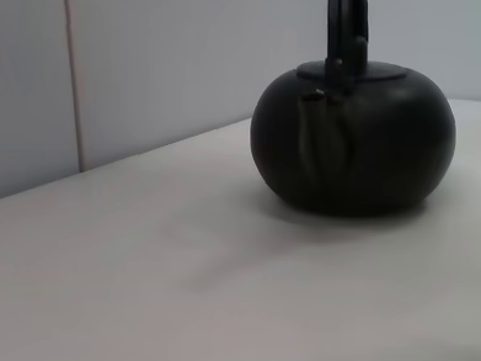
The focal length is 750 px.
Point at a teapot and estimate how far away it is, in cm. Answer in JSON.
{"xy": [353, 134], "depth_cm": 44.0}
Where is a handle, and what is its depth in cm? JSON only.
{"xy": [348, 5], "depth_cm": 45.7}
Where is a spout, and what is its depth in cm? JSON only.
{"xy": [324, 144], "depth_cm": 42.7}
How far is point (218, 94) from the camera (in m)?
0.712
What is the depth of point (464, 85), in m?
0.840
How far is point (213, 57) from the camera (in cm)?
69.6
